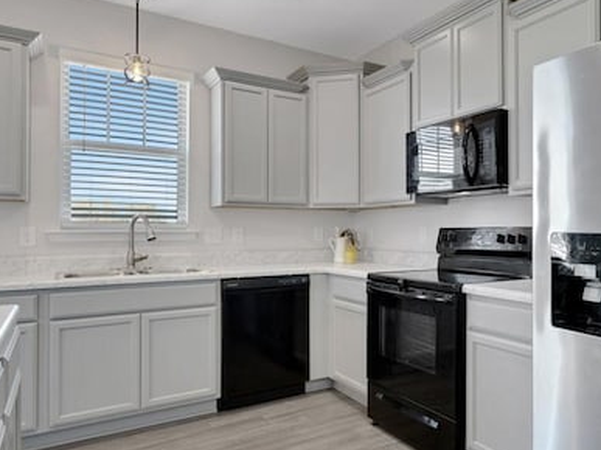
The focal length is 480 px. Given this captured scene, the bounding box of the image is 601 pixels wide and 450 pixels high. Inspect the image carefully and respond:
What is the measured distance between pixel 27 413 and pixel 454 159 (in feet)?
9.03

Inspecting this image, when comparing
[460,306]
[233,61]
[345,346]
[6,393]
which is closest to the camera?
[6,393]

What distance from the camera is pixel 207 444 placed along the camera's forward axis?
2.88 meters

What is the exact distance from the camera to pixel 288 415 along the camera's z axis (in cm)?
325

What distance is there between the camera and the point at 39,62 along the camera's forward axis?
3.47 m

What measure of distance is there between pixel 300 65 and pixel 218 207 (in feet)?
4.86

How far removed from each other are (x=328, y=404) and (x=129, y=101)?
2.63 metres

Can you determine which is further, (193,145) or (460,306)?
(193,145)

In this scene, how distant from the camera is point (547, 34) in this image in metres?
2.27

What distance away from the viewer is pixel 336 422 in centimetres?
307

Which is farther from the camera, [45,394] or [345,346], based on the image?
[345,346]

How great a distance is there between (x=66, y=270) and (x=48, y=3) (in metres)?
1.79

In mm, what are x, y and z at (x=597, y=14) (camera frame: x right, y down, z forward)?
(1363, -971, 2038)

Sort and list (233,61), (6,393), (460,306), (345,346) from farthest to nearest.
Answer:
(233,61) > (345,346) > (460,306) > (6,393)

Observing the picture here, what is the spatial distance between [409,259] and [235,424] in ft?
5.53

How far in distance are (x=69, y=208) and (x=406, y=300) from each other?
7.82ft

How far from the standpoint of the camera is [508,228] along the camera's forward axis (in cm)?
271

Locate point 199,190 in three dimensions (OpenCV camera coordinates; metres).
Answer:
(-0.76, -0.27, 3.94)

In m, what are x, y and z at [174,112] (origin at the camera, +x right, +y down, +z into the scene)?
(-0.94, -0.87, 3.91)

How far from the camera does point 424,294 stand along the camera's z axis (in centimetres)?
251

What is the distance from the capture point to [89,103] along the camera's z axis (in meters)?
3.64

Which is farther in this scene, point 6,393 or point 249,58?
point 249,58

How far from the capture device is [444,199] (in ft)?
10.8
